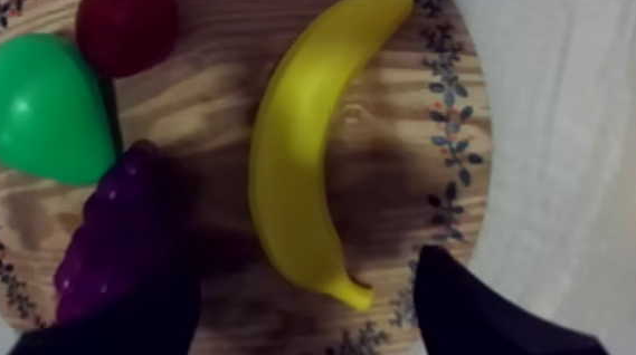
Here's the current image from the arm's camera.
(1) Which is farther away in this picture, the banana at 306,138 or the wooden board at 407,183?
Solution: The wooden board
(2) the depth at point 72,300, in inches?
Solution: Approx. 6.5 inches
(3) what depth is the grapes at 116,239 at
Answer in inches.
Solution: Approx. 6.7 inches
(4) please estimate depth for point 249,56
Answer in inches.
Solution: Approx. 7.7 inches
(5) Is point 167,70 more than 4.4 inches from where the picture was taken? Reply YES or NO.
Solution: YES
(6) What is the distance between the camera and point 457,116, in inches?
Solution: Approx. 7.7 inches
